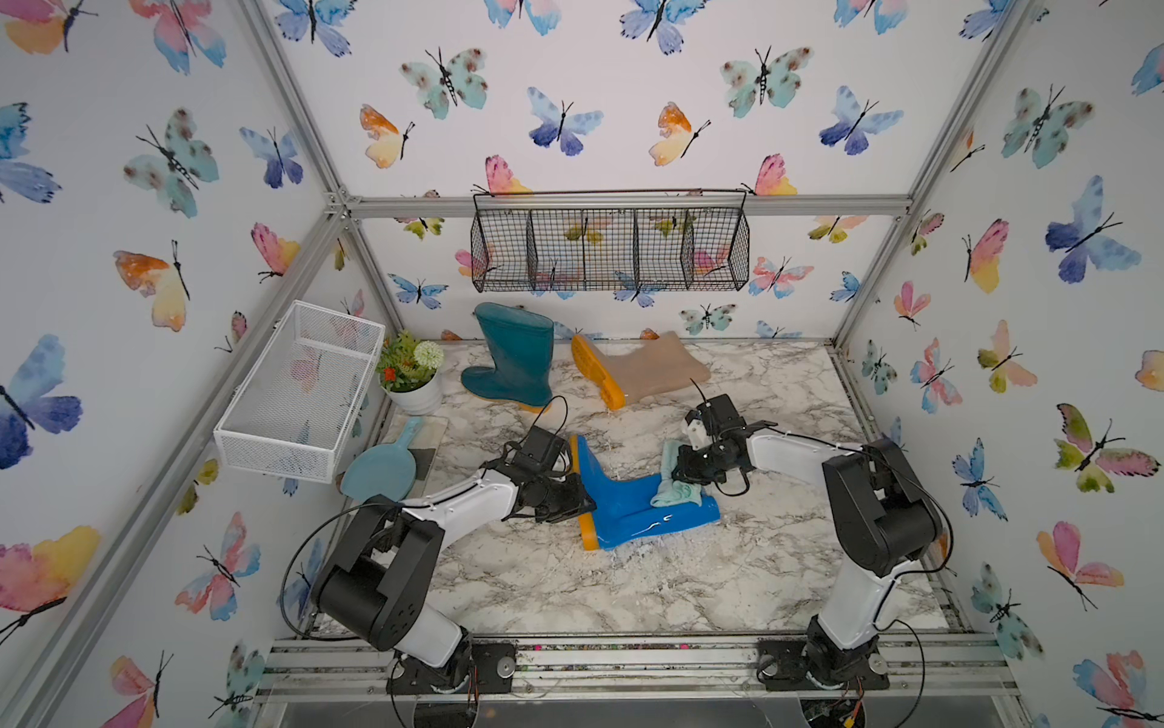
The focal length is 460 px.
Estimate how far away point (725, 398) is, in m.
0.810
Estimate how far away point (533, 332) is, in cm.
92.1
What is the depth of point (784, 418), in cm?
107.5
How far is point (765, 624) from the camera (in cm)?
80.2
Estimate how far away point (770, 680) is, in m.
0.737
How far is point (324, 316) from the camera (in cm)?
77.2
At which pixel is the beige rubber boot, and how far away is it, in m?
(666, 361), 1.181 m
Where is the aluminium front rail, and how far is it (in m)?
(311, 669), 0.763 m
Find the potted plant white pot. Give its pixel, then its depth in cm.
(424, 398), 102.0 cm
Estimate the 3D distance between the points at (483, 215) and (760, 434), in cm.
69.4
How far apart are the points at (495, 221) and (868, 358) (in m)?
0.959
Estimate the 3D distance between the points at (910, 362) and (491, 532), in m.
0.951
